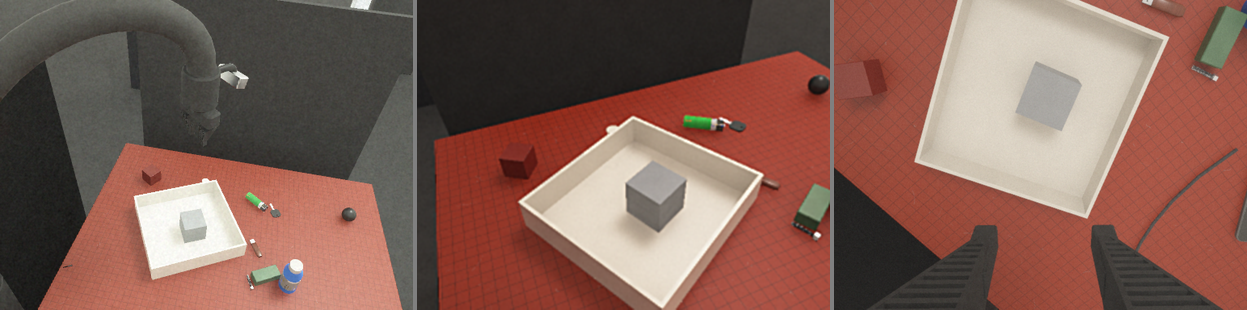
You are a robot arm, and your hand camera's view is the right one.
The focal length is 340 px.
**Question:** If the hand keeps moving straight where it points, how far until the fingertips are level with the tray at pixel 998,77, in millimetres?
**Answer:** 331mm.

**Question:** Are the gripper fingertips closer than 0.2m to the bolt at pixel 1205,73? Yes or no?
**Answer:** No.

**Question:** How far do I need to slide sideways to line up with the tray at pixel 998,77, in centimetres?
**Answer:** Left by 5.9cm.

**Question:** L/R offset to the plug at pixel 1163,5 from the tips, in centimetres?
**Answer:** Right by 14.2cm.

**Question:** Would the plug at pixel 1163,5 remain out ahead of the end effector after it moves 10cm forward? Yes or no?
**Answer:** Yes.

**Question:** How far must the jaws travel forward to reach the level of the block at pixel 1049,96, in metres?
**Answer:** 0.272m.

